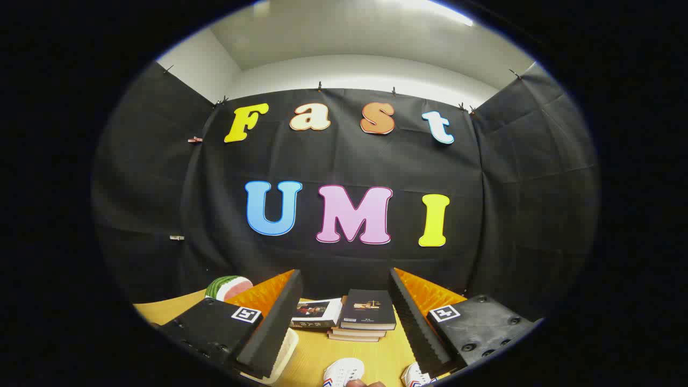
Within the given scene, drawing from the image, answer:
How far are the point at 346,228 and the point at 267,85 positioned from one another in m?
1.403

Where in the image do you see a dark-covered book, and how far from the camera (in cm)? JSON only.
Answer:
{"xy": [370, 309], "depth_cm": 47.7}

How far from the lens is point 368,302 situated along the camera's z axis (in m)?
0.527

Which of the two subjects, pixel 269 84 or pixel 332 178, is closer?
pixel 332 178

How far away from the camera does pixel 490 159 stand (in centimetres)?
80.6

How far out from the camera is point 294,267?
806 millimetres

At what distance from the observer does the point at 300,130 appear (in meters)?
0.921

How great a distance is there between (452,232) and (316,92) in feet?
4.324

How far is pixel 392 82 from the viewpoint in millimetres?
1021

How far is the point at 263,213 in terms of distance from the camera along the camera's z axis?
84.7 cm

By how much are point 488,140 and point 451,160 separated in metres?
0.362

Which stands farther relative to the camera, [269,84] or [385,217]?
[269,84]

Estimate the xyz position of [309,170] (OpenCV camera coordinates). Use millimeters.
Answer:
(-203, -181, 884)

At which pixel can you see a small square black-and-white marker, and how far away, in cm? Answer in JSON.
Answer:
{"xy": [245, 314], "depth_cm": 5.9}

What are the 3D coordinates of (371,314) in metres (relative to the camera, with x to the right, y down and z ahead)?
(0.072, 0.410, 0.439)

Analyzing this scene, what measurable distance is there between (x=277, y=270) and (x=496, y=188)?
4.388ft

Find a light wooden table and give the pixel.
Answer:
(371, 358)

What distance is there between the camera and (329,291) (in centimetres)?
78.8

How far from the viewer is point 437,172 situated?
883 millimetres

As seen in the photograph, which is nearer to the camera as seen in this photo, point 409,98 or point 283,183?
point 283,183
